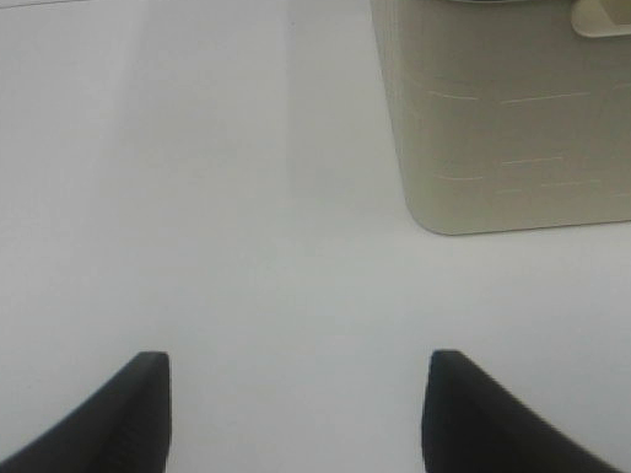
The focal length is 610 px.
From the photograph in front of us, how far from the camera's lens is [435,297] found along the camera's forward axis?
370 millimetres

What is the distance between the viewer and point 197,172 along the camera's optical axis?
1.478ft

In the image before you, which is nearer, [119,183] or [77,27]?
[119,183]

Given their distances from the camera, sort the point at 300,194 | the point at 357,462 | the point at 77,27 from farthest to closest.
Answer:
1. the point at 77,27
2. the point at 300,194
3. the point at 357,462

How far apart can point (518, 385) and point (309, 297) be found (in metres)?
0.126

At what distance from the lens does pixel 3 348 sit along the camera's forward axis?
364mm

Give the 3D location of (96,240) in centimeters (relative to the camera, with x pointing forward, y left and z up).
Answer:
(41.4, 14.9, -0.3)

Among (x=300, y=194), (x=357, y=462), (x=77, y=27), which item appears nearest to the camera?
(x=357, y=462)

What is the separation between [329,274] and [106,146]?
21.5 centimetres

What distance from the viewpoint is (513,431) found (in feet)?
0.288

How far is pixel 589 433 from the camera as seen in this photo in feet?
1.025

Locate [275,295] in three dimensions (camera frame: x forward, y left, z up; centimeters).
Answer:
(37.7, 2.5, -3.6)

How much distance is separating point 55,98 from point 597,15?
417 mm

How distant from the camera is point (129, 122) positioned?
49.2 centimetres

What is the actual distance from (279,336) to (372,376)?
0.059m

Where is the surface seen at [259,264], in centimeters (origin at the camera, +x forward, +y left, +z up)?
(39.4, 3.6, -1.8)

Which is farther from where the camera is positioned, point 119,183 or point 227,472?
point 119,183

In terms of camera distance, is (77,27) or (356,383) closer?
(356,383)

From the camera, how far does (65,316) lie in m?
0.376

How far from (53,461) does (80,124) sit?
461mm

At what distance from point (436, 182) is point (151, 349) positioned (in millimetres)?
193

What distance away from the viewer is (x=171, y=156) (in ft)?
1.518

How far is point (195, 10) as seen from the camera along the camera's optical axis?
1.948 ft
